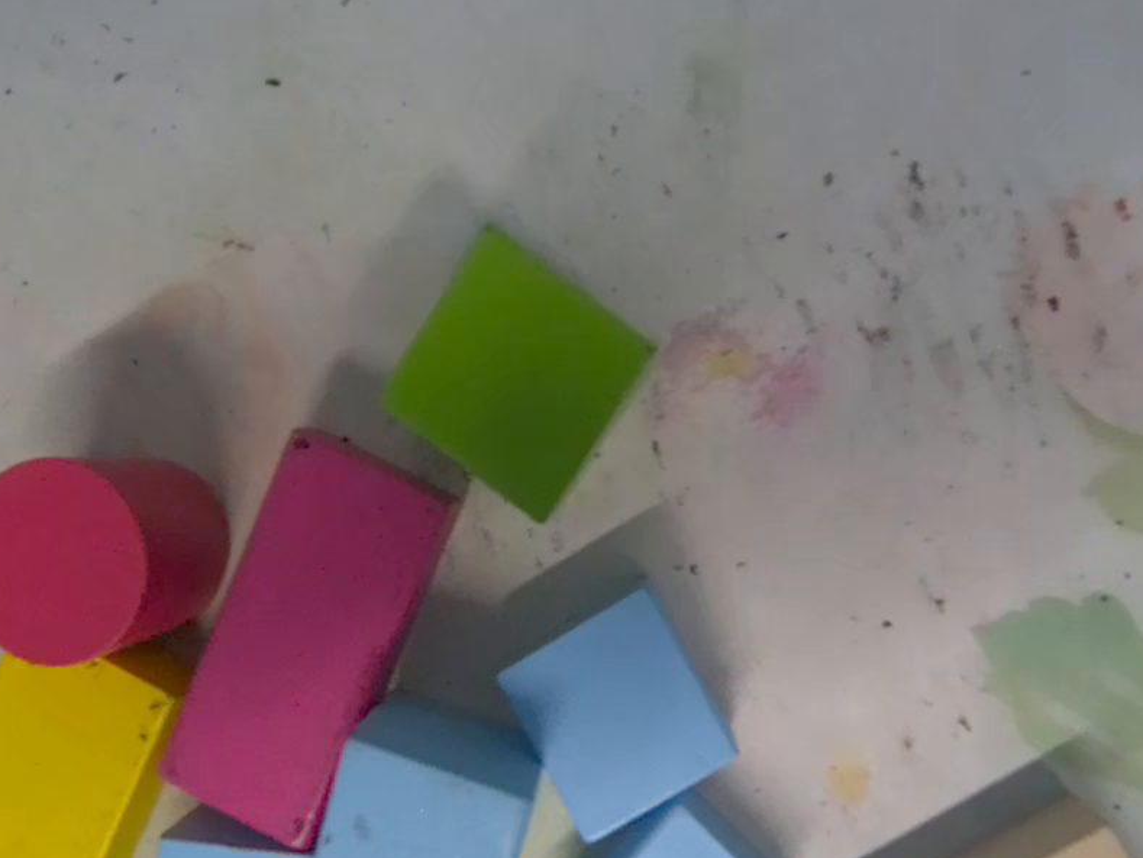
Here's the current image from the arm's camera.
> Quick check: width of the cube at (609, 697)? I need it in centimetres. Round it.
3 centimetres
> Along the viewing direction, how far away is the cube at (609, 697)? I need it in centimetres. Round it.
16 centimetres
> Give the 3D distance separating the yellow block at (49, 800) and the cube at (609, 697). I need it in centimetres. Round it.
10 centimetres
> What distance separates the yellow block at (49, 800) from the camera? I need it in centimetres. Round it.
16 centimetres
